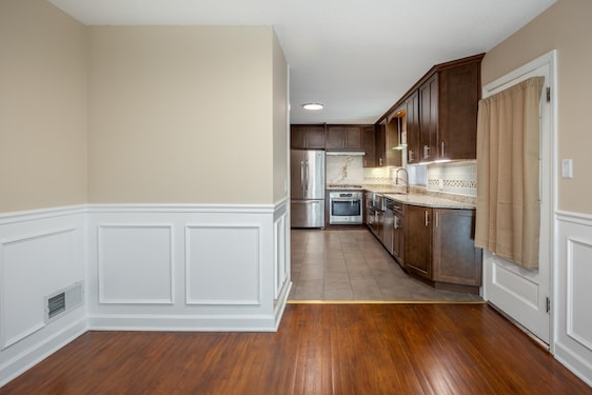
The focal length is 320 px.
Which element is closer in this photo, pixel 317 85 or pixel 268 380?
pixel 268 380

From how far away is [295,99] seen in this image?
4803mm

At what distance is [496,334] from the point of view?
2380mm

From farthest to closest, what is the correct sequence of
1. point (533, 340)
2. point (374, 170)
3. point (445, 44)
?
point (374, 170) > point (445, 44) > point (533, 340)

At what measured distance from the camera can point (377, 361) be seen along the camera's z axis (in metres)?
2.04

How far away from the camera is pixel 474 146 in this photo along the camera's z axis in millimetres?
3074

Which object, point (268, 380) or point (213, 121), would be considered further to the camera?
point (213, 121)

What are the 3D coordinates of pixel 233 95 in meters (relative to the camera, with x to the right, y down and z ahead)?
(-0.47, -0.77, 2.43)

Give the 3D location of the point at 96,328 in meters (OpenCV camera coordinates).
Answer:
(-1.52, 0.99, 2.52)

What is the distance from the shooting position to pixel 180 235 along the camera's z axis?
248 centimetres

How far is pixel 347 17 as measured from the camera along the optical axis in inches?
89.4

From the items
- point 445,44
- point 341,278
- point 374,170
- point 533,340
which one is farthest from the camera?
point 374,170

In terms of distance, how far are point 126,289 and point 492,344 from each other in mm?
2688

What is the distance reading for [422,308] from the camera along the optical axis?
2845 mm

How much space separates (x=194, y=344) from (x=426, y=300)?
205 cm

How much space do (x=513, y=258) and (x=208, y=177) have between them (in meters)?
2.43

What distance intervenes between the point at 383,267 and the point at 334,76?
241cm

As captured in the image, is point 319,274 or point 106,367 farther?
point 319,274

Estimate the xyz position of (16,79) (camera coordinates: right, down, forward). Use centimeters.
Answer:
(-164, -69, 191)

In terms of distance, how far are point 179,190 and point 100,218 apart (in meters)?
0.64

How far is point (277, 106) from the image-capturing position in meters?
2.66

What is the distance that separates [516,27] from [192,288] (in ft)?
10.4

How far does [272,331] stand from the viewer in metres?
2.45
